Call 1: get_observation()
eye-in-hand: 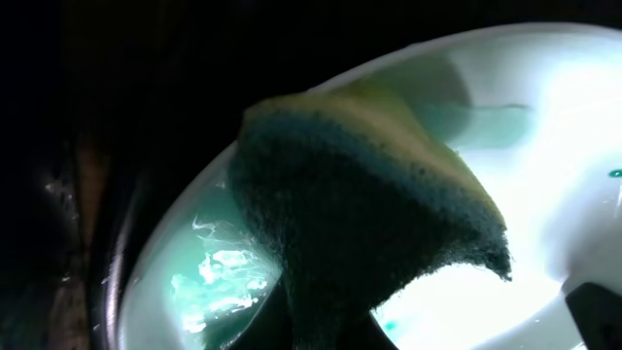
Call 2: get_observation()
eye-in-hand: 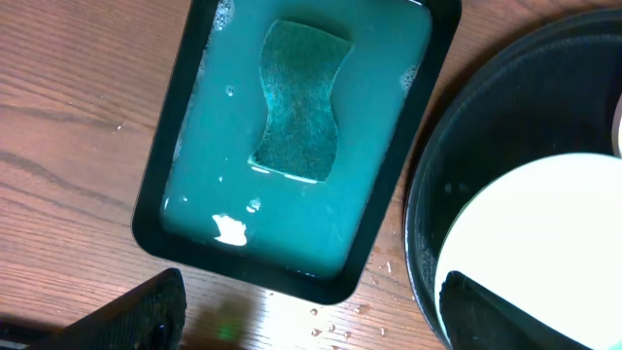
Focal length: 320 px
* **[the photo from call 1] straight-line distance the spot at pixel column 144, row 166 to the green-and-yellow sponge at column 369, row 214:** 5.5 centimetres
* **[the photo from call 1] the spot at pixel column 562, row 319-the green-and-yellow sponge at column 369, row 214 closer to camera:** The green-and-yellow sponge at column 369, row 214
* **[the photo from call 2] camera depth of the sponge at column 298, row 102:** 24.7 centimetres
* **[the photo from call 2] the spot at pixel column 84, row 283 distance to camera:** 29.3 centimetres
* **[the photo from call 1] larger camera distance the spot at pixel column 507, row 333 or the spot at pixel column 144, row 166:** The spot at pixel column 507, row 333
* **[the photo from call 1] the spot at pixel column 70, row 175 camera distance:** 7.2 centimetres
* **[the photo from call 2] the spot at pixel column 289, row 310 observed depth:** 30.9 centimetres
